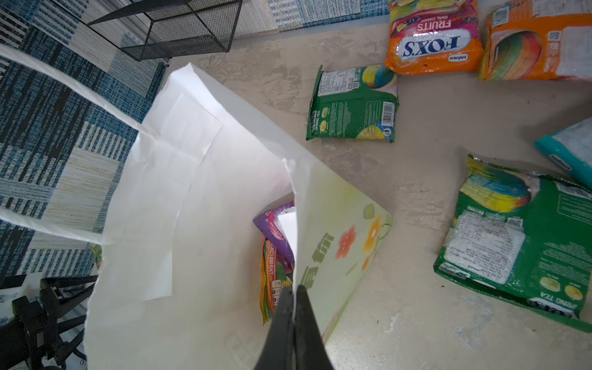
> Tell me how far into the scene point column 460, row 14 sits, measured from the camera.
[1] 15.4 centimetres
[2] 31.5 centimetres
2
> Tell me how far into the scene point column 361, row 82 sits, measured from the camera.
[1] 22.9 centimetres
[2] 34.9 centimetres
2
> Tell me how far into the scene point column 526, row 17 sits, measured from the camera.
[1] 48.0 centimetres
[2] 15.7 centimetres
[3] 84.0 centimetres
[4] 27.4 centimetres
4
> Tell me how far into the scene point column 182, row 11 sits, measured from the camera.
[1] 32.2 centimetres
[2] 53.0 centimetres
2
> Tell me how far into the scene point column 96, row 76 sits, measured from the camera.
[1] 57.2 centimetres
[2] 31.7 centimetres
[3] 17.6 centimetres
1
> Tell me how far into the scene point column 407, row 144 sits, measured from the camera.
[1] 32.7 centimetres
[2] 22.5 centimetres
1
